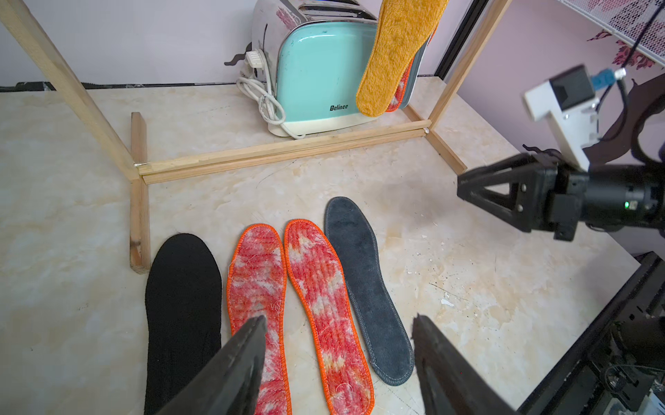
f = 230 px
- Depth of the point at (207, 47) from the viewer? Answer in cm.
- It's roughly 50.1 cm from the lens.
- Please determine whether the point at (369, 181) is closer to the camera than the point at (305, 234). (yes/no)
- no
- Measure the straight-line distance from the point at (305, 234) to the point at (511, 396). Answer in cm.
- Straight line: 34.1 cm.
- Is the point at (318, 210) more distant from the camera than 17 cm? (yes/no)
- yes
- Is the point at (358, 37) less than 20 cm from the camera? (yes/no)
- no
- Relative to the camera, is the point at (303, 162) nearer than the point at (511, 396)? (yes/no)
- no
